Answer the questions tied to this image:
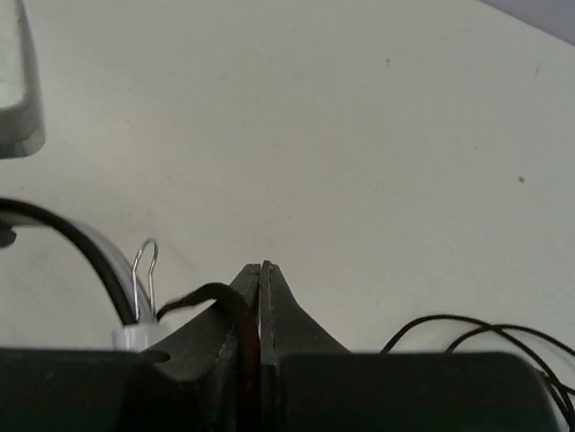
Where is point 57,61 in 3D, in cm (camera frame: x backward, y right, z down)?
(-55.4, -28.6, -19.2)

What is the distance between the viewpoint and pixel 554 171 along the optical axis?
18.35 inches

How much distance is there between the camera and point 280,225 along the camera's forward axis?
0.44 m

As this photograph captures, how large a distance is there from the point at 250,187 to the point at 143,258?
126mm

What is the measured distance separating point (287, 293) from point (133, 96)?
1.561ft

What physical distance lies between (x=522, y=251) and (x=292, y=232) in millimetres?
217

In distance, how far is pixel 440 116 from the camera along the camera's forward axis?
0.50 meters

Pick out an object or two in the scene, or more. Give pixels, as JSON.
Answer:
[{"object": "thin dark cord", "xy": [205, 295]}]

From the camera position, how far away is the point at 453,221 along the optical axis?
439 mm

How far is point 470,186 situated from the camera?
459 millimetres

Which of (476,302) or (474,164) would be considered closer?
(476,302)

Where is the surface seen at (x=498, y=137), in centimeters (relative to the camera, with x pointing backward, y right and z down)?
(-48.7, 22.7, -8.4)

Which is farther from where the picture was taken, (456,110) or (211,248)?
(456,110)

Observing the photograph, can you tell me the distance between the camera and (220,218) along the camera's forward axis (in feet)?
1.46

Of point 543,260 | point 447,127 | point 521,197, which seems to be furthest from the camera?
point 447,127

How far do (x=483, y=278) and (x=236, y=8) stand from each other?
1.478 feet

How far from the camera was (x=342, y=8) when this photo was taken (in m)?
0.59

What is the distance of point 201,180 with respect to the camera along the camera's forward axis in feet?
1.53
